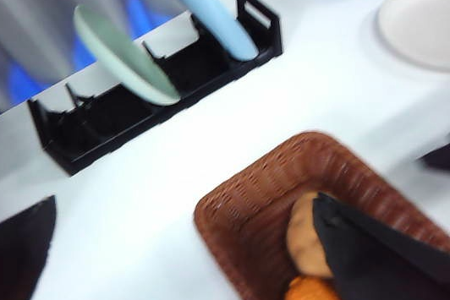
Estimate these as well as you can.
Prompt: Suppose a check flags an error unless the potato sits right of the gripper from the camera's view. Would the check pass?
Response: yes

Prompt: If this photo were cut into a left photo and a right photo, which one, left or right, would the potato mostly fit into?
Response: right

